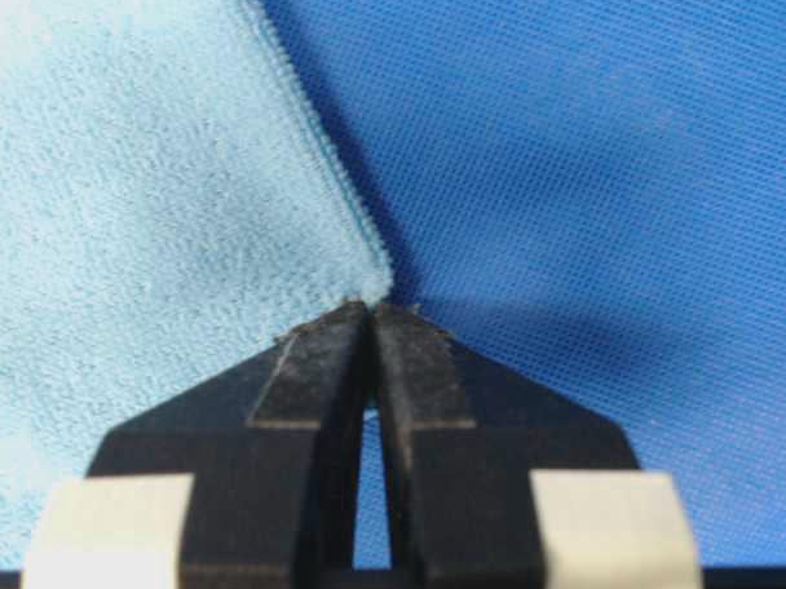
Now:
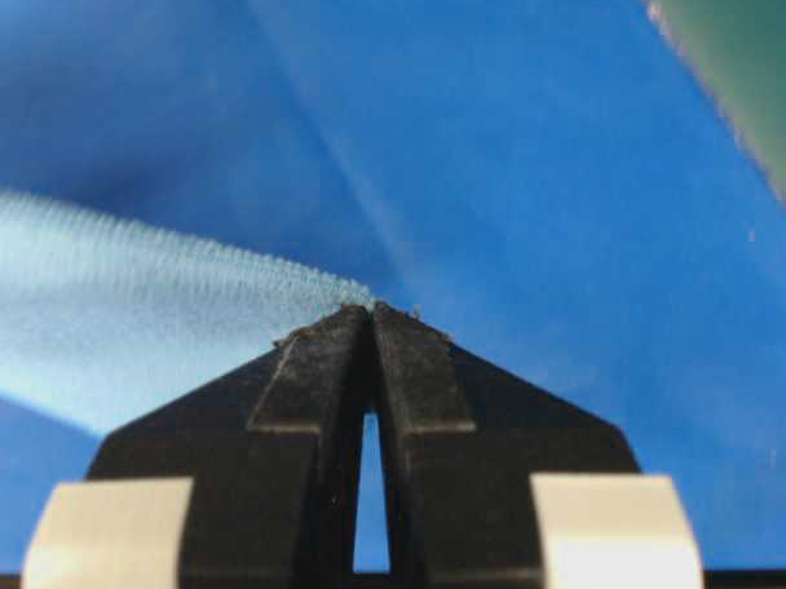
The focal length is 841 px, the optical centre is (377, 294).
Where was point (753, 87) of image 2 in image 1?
out of view
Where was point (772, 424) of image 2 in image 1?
out of view
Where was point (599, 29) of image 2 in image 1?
out of view
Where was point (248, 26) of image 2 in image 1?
out of view
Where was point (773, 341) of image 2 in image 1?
out of view
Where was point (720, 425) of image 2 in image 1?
out of view
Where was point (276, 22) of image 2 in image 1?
out of view
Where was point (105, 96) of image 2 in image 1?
out of view
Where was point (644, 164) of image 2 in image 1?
out of view
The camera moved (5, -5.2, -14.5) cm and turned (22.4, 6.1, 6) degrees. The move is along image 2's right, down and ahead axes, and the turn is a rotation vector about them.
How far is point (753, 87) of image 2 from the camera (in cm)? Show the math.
Match in image 1: out of view, so can't triangulate
Depth by eye ≈ 37.4 cm
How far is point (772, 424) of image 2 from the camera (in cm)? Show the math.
Match in image 1: out of view, so can't triangulate
Depth by eye ≈ 33.1 cm
